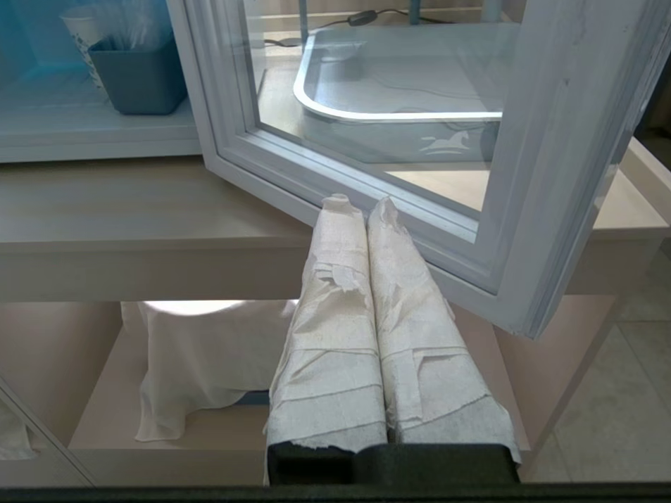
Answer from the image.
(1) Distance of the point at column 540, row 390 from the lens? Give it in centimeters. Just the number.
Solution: 75.1
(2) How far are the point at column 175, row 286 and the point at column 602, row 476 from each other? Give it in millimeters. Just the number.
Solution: 1259
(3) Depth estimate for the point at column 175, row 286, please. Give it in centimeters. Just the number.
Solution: 49.9
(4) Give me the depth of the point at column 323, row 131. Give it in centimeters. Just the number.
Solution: 53.3
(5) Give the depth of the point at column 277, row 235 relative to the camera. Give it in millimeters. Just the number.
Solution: 450
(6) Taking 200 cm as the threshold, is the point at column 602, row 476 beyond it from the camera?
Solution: no
